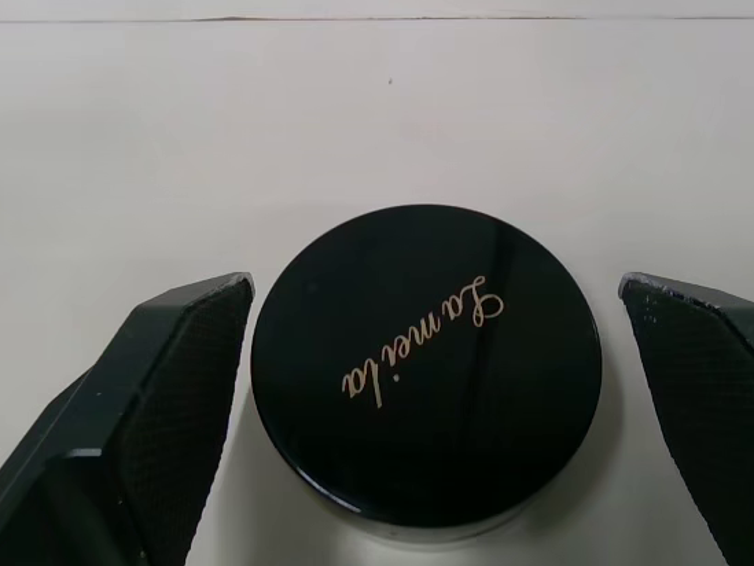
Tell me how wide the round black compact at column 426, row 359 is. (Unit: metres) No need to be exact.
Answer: 0.05 metres
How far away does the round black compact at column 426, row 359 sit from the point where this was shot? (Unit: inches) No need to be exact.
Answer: 3 inches
